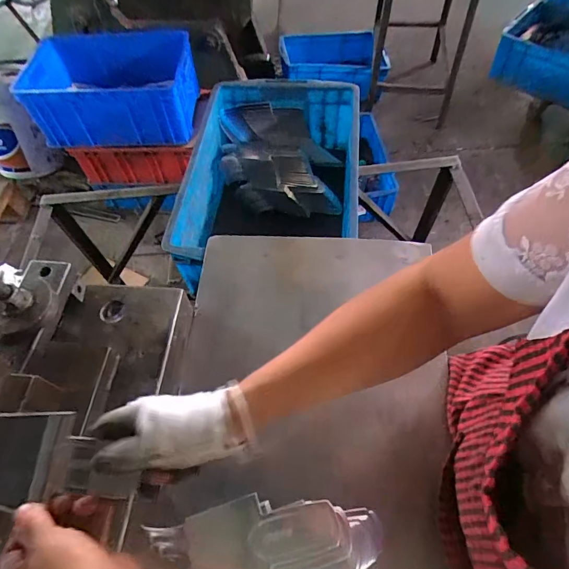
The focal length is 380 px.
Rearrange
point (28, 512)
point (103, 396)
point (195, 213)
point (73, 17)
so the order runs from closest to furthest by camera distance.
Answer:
1. point (28, 512)
2. point (103, 396)
3. point (195, 213)
4. point (73, 17)

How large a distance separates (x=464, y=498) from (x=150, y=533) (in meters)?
0.30

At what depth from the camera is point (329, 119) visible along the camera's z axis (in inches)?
33.66

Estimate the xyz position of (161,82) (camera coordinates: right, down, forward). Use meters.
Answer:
(-0.478, -0.787, 1.497)

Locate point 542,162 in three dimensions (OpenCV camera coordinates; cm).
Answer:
(108.1, -51.3, 161.4)

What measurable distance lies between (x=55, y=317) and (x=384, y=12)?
1.90 metres

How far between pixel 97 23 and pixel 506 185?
5.611 ft

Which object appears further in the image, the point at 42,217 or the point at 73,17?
the point at 73,17

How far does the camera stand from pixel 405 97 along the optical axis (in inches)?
63.98

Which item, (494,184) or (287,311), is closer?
(287,311)

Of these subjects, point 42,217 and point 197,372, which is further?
point 42,217

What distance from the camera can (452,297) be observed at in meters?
0.30

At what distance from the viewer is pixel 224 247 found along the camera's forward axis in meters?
0.58

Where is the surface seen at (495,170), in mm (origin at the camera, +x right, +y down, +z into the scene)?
(894, -480, 1628)

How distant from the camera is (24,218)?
1.65 metres

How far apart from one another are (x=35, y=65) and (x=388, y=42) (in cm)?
145.7

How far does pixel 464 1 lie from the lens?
5.741 feet

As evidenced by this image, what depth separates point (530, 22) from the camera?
1367 mm

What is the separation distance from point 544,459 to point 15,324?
47.5 cm

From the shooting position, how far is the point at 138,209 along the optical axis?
5.435 ft

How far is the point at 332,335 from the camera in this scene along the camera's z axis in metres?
0.32

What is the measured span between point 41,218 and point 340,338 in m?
0.89

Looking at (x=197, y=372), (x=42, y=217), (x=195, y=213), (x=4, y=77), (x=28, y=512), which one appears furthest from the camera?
(x=4, y=77)
